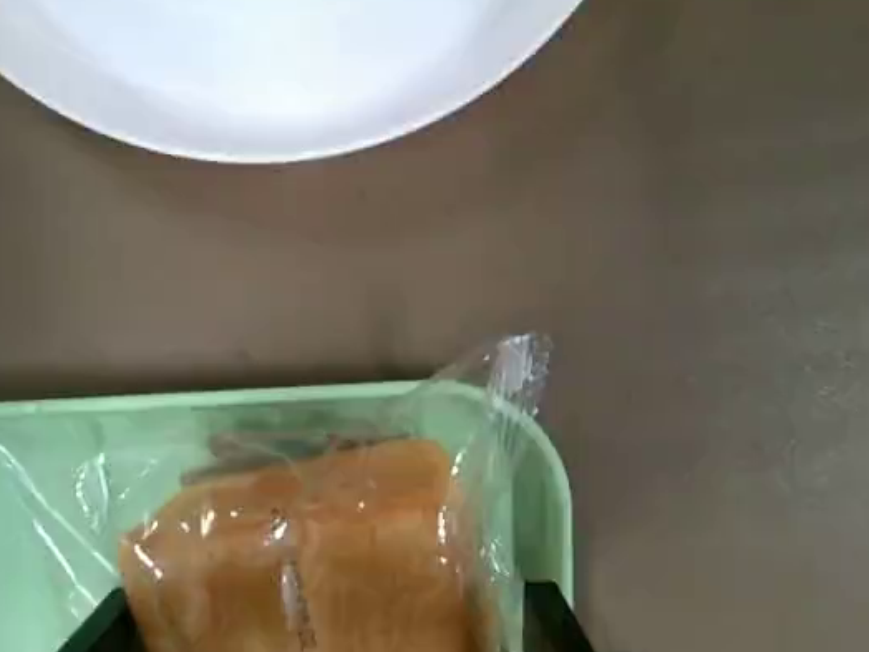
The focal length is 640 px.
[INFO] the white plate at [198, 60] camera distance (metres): 0.16
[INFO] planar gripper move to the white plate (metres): left: 0.04 / up: 0.13
